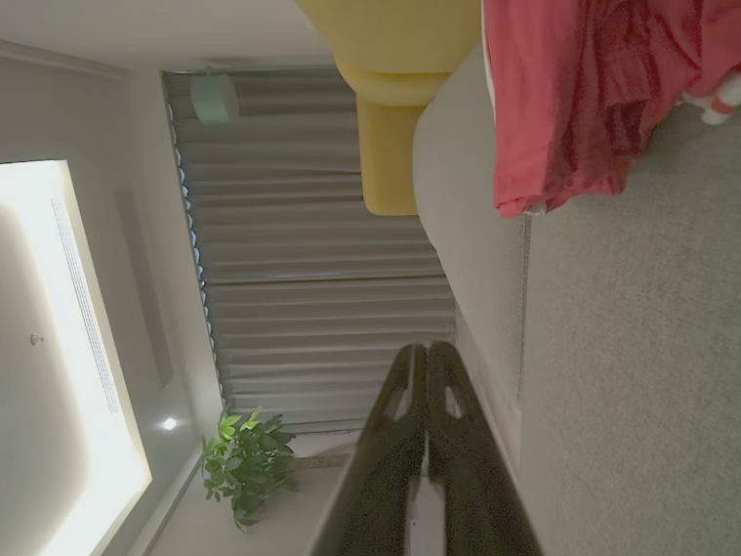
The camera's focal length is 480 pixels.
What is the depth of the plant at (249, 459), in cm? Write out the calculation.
Physical size ~ 69.0 cm
Edge pixels: (207, 495), (283, 432)
Size in the image = sqrt((283 - 207)**2 + (495 - 432)**2) = 99 px
Distance = focal length * physical size / size in the image = 480 * 69.0 / 99 = 334.5 cm
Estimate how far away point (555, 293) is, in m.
0.327
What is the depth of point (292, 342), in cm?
407.1
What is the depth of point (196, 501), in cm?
363.3
